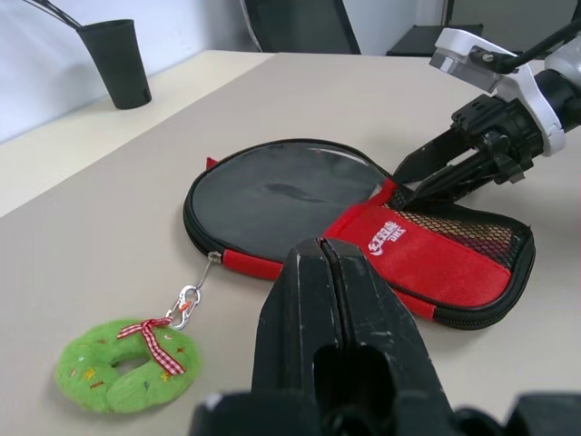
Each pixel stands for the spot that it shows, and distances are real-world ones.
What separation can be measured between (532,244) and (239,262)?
196mm

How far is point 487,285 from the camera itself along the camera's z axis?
0.210m

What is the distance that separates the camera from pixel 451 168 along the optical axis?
0.257 m

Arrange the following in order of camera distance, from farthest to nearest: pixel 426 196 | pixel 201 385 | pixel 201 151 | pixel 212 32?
pixel 212 32 → pixel 201 151 → pixel 426 196 → pixel 201 385

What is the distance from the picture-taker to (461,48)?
23.3 centimetres

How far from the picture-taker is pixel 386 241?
0.808ft

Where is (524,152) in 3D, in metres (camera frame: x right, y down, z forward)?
(0.155, -0.045, 0.234)

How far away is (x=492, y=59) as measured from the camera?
226mm

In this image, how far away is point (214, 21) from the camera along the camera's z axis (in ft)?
2.753

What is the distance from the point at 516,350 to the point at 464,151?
14.2 centimetres

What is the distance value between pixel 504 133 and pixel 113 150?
427 millimetres

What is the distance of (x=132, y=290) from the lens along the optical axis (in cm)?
25.0

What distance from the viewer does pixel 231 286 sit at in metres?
0.244

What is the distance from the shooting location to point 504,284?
0.210 metres

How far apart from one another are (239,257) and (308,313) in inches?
7.46

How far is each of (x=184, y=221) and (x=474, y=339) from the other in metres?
0.223

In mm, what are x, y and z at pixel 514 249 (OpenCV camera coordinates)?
(145, 19, 230)

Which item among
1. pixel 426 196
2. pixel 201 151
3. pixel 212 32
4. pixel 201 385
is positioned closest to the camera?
pixel 201 385

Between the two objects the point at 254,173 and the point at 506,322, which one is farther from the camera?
the point at 254,173

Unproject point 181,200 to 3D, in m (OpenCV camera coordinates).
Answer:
(-0.101, -0.018, 0.334)

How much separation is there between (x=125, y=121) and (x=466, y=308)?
511 millimetres

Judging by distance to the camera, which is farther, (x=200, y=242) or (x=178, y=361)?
(x=200, y=242)
